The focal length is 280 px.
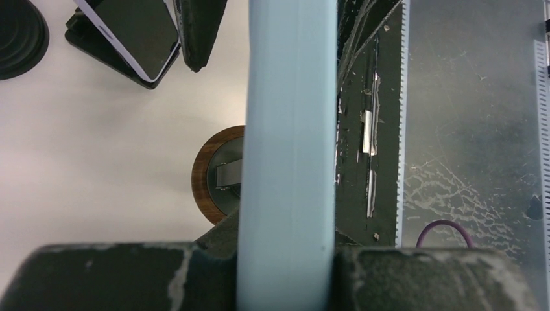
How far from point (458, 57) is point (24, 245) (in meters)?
0.72

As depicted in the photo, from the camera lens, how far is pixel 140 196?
0.33m

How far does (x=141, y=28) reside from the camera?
0.28 metres

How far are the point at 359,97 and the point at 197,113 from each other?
0.829ft

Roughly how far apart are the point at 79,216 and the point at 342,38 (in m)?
0.34

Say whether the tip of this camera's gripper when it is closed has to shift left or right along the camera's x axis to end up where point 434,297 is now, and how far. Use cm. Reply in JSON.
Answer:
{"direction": "right", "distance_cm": 1.9}

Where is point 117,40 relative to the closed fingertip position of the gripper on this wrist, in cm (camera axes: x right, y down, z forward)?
(-14.7, -12.6, 10.6)

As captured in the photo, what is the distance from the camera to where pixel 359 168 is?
42.9 centimetres

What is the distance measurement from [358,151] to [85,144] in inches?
14.40

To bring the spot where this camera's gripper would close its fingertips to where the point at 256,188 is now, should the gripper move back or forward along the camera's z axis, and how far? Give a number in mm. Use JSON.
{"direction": "back", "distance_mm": 96}

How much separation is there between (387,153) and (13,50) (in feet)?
1.63

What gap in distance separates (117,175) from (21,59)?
160 mm

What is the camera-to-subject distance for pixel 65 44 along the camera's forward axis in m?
0.33

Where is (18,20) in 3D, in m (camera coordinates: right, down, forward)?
(-0.289, -0.151, 0.309)

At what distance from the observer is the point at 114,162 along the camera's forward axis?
330 millimetres

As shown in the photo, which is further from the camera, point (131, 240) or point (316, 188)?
point (131, 240)

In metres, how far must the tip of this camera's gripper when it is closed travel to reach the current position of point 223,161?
0.10

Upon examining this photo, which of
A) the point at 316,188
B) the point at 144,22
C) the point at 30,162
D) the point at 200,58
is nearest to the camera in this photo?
the point at 316,188

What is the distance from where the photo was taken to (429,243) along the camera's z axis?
17.68 inches

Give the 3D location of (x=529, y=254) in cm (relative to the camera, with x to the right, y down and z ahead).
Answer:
(45.8, 18.0, 50.9)

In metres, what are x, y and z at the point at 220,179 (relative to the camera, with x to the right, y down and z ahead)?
(-0.046, 0.018, 0.223)

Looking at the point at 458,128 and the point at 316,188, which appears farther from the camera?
the point at 458,128

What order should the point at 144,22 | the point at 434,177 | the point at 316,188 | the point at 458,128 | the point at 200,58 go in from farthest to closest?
the point at 458,128 > the point at 434,177 > the point at 144,22 > the point at 200,58 > the point at 316,188

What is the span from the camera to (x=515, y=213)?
1.691ft

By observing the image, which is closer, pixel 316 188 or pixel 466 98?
pixel 316 188

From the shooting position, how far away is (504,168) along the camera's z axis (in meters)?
0.53

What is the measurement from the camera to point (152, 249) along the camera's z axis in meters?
0.03
